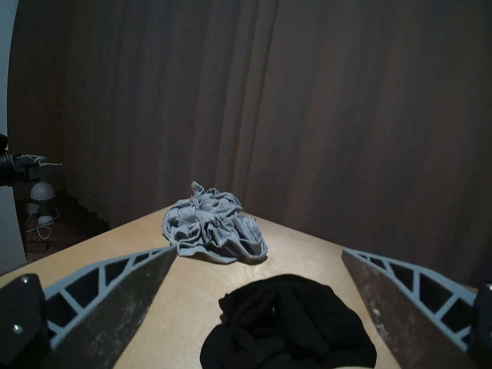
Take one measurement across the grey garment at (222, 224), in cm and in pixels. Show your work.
True span ≈ 17.9 cm
Endpoints: (165, 214), (260, 232)
Apparent span = √((260 - 165)² + (232 - 214)²) = 97 px
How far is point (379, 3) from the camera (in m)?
0.831
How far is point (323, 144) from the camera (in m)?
1.008
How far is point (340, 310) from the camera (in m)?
0.268
